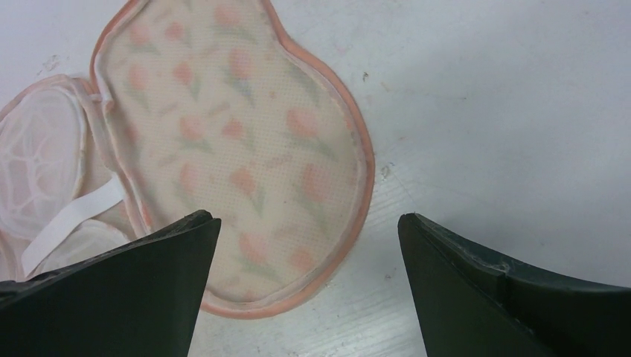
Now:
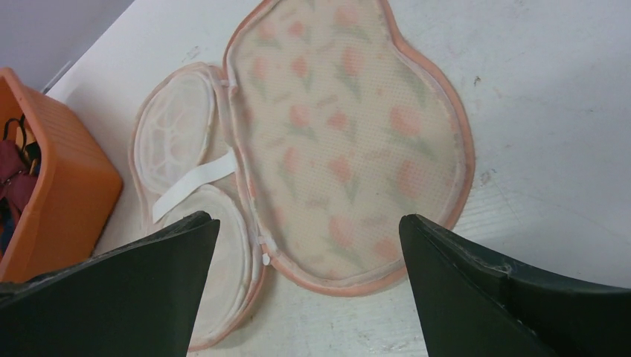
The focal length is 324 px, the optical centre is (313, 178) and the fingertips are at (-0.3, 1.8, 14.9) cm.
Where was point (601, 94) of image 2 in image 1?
[470, 82]
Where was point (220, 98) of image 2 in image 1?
[92, 116]
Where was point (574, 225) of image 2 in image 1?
[467, 206]
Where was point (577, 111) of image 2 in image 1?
[454, 100]
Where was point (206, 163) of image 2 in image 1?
[85, 194]
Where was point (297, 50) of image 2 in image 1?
[178, 55]
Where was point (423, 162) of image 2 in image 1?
[325, 164]
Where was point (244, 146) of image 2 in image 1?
[130, 168]
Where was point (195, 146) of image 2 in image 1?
[68, 175]
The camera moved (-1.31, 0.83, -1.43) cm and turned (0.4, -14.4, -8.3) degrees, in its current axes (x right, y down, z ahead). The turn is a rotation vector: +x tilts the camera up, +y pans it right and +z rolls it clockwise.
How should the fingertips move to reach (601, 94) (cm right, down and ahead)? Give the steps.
In image 1: (470, 82)
Lens distortion: small
Corrected for the turn = (470, 82) rotated by (-0.4, 14.4, 8.3) degrees = (602, 102)
Shift in y = 102 − 94 = 8 px, too small to triangulate
Depth ≈ 18.6 cm
Right of the camera ≈ 16.8 cm
Down from the camera ≈ -4.9 cm
Offset = (right, down, depth) − fingertips = (16.8, -4.9, 18.6) − (-0.3, 1.8, 14.9) = (17.1, -6.7, 3.7) cm
Between the fingers? no
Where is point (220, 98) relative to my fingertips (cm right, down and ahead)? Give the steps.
In image 1: (92, 116)
Lens distortion: small, but the point shifts too little to triangulate reliably
Depth ≈ 34.0 cm
Right of the camera = (x − centre x) × depth / focal length = (220 − 313) × 34.0 / 324 = -9.8 cm
Down from the camera = (y − centre y) × depth / focal length = (98 − 178) × 34.0 / 324 = -8.4 cm
Offset = (right, down, depth) − fingertips = (-9.8, -8.4, 34.0) − (-0.3, 1.8, 14.9) = (-9.5, -10.2, 19.1) cm
Between the fingers? no
